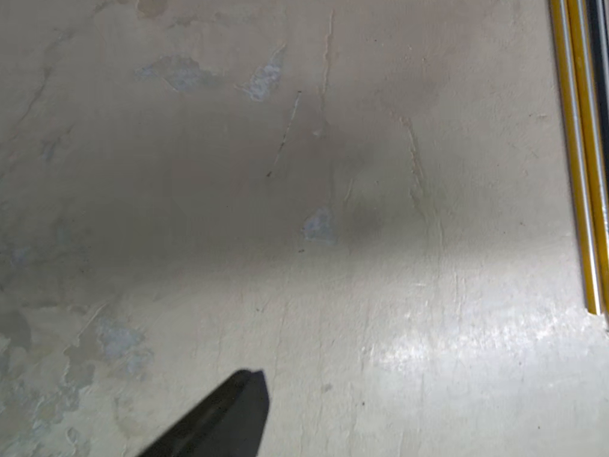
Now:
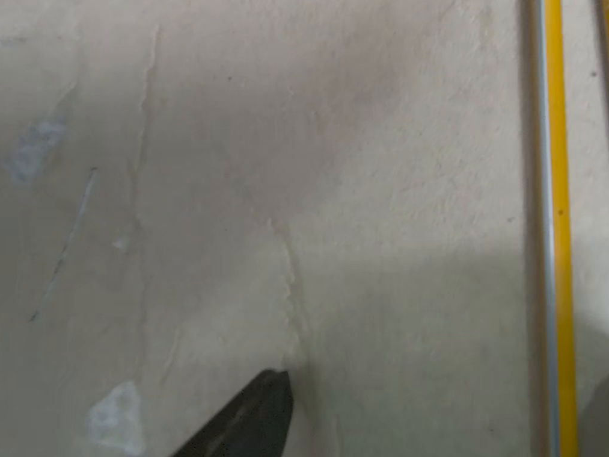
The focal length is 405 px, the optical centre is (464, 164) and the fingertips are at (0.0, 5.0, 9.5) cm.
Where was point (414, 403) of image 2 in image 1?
[481, 211]
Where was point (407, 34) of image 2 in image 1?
[474, 16]
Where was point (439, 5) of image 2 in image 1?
[491, 0]
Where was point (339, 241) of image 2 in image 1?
[439, 129]
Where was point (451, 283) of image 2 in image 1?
[499, 149]
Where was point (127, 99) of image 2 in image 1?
[316, 53]
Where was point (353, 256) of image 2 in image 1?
[447, 136]
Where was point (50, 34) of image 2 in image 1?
[268, 15]
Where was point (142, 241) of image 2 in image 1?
[329, 131]
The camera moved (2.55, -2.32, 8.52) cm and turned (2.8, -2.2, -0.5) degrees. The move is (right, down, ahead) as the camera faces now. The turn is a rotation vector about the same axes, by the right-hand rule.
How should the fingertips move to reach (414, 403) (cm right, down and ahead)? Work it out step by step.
Match in image 1: (481, 211)
Lens distortion: small
With the camera's turn undone = (481, 211) rotated by (-2.8, 2.2, 0.5) degrees = (496, 232)
Disparity in y = 232 - 403 = -171 px
Pixels from centre = 232 - 164 = 68 px
Depth = (focal length * move down - pixels from centre * move ahead) / disparity = (405 * (-2.32) - 68 * 8.52) / (-171) = (-939.6 - 579.36) / (-171) = -1518.96 / (-171) = 8.9 cm
Right of the camera ~ -1.1 cm
Down from the camera ~ 4.9 cm
Offset = (right, down, depth) - fingertips = (-1.1, 4.9, 8.9) - (0.0, 5.0, 9.5) = (-1.1, -0.1, -0.6) cm
Between the fingers? yes
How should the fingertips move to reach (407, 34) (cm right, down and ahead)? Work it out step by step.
Match in image 1: (474, 16)
Lens distortion: small
With the camera's turn undone = (474, 16) rotated by (-2.8, 2.2, 0.5) degrees = (490, 38)
Disparity in x = 490 - 407 = 83 px
Pixels from centre = 490 - 464 = 26 px
Depth = (focal length * move right - pixels from centre * move ahead) / disparity = (405 * 2.55 - 26 * 8.52) / 83 = (1032.75 - 221.52) / 83 = 811.23 / 83 = 9.8 cm
Right of the camera ~ -1.4 cm
Down from the camera ~ -2.9 cm
Offset = (right, down, depth) - fingertips = (-1.4, -2.9, 9.8) - (0.0, 5.0, 9.5) = (-1.4, -7.9, 0.3) cm
Between the fingers? no
